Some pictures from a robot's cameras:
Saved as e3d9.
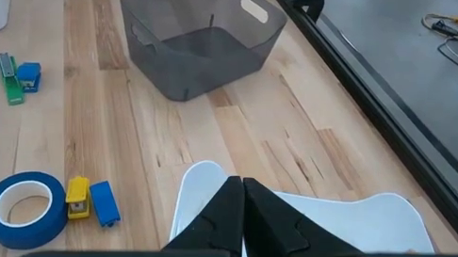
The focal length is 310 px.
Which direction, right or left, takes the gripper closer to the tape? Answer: Left.
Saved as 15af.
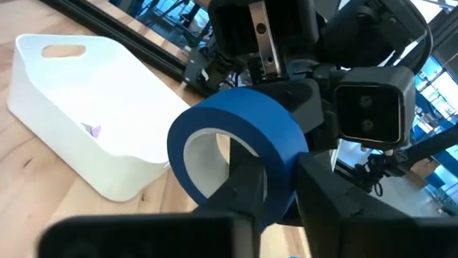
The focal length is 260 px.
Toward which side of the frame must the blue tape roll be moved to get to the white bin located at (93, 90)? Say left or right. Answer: Left.
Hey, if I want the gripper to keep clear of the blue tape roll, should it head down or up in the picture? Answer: Down.
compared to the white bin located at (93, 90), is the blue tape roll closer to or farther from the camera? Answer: Closer.
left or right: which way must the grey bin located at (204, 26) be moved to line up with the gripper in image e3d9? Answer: Right.
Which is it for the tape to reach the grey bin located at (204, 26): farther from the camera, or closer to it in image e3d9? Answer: Farther.
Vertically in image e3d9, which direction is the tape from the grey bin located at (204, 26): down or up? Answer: Down.
